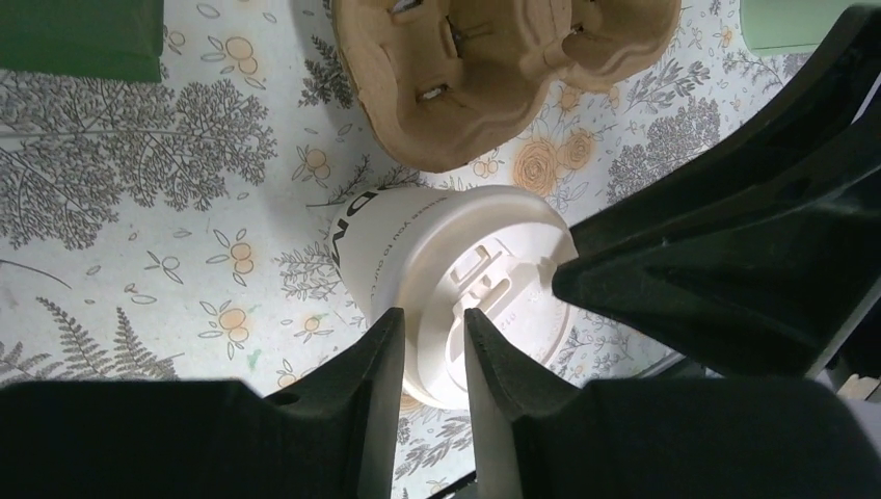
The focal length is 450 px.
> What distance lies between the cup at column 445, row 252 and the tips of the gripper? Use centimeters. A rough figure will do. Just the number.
2
